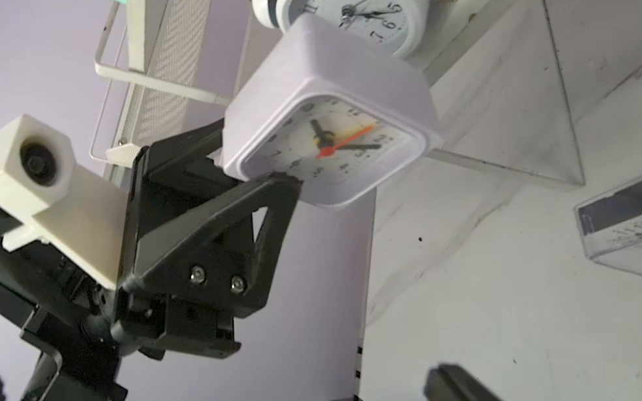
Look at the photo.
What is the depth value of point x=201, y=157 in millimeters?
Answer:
205 mm
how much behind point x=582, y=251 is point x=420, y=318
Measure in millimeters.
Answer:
171 mm
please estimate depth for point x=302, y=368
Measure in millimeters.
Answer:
718 mm
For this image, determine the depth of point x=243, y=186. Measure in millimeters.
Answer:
174 mm
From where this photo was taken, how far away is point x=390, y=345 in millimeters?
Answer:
593 mm
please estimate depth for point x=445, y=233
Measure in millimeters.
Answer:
523 mm
